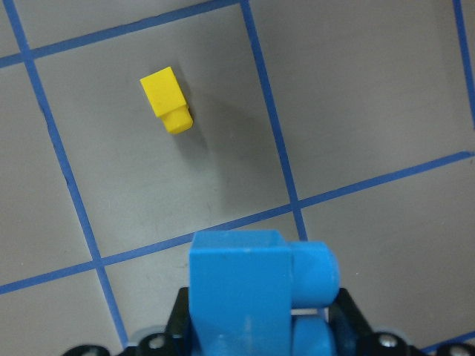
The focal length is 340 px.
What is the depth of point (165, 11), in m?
0.370
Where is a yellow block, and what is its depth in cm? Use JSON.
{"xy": [160, 85], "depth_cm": 32.1}
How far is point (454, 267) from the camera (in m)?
0.441
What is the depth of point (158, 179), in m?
0.393
